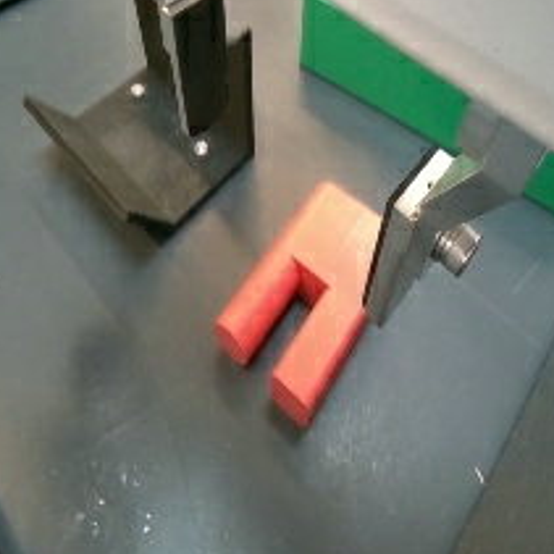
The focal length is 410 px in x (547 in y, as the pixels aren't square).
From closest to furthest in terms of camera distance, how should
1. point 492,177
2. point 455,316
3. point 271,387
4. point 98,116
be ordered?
1. point 492,177
2. point 271,387
3. point 455,316
4. point 98,116

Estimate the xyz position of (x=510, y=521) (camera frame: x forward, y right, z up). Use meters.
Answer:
(0.177, 0.100, -0.078)

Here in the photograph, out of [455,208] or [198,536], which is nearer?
[455,208]

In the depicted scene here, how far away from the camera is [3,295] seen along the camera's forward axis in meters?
0.25

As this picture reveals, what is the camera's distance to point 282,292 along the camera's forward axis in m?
0.23

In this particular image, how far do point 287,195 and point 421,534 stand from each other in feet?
0.57

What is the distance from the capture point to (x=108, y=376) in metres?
0.23

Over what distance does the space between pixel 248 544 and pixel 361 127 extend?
0.769ft

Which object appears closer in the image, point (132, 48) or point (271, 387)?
point (271, 387)

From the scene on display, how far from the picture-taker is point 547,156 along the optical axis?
26.5 centimetres

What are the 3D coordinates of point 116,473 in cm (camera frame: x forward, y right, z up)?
(20.2, -8.0, -7.4)

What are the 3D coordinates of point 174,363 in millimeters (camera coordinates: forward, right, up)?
(229, -58, -37)

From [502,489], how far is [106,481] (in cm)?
18.8

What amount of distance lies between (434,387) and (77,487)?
18.9 centimetres

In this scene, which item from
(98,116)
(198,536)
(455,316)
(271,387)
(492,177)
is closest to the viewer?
(492,177)

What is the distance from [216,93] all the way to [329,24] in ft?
0.62

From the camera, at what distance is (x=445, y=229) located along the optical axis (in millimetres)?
107

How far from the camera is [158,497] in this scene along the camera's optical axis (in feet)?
0.65

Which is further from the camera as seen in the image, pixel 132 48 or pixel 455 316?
pixel 132 48

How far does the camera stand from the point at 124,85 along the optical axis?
1.071 feet

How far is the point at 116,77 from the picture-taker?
343 mm

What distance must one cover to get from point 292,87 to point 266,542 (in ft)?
0.85

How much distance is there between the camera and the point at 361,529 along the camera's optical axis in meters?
0.19
